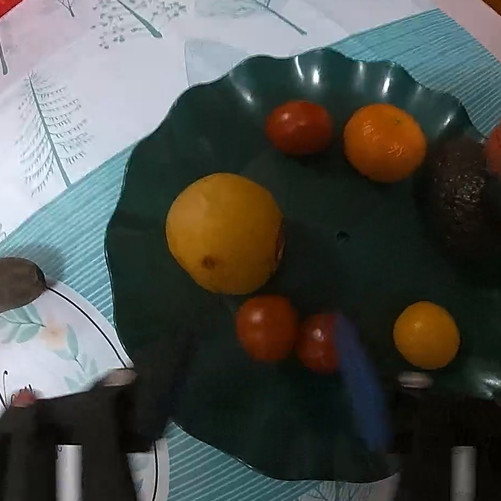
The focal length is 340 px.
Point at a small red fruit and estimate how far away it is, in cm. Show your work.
Location: (298, 128)
Opposite edges: (265, 128), (332, 128)
Size in pixels = 332 - 265 = 67 px
Physical size ≈ 3.6 cm
Distance from the camera = focal length · physical size / size in pixels = 340 · 3.6 / 67 = 18.3 cm
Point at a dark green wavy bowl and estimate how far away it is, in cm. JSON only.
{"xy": [362, 253], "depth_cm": 17.0}
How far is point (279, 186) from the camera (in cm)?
18.2
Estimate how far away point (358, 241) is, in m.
0.172
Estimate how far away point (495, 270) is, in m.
0.160
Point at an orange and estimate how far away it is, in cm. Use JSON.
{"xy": [383, 141], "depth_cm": 15.9}
